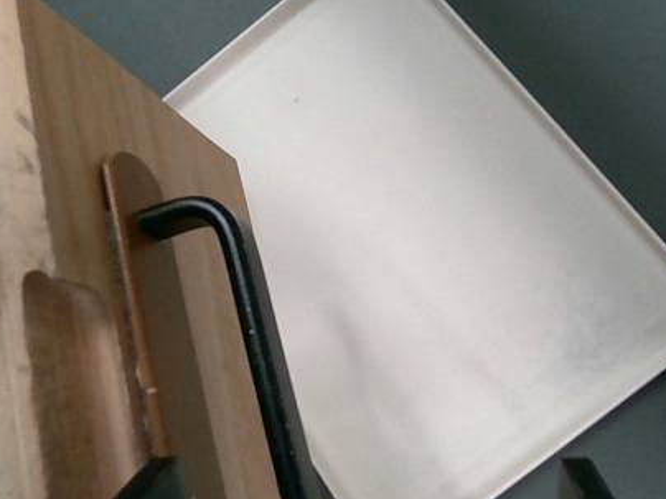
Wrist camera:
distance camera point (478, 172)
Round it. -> 18 inches
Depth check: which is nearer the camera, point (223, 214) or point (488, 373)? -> point (223, 214)
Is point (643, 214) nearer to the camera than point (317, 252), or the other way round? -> point (643, 214)
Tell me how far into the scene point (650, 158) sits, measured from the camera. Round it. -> 16 inches
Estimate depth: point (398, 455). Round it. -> 17 inches
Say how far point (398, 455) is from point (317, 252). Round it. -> 6 inches
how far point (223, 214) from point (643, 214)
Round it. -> 13 inches
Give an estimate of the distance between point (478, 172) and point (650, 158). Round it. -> 5 inches
